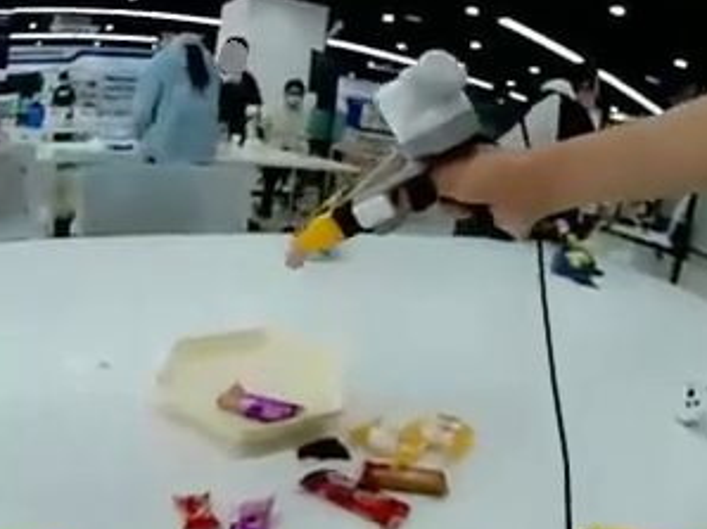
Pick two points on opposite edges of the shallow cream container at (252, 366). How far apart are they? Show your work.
Actual span ≈ 20.3 cm
Edge pixels: (160, 406), (339, 379)
Apparent span = √((339 − 160)² + (406 − 379)²) = 181 px
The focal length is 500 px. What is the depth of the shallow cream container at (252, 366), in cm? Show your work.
Distance from the camera = focal length × actual span / apparent span = 500 × 20.3 / 181 = 56.1 cm
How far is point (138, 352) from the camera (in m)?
0.61
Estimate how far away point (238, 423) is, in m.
0.49
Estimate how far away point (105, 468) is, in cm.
40.7
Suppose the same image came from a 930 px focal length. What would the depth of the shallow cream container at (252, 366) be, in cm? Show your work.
Distance from the camera = focal length × actual span / apparent span = 930 × 20.3 / 181 = 104.3 cm
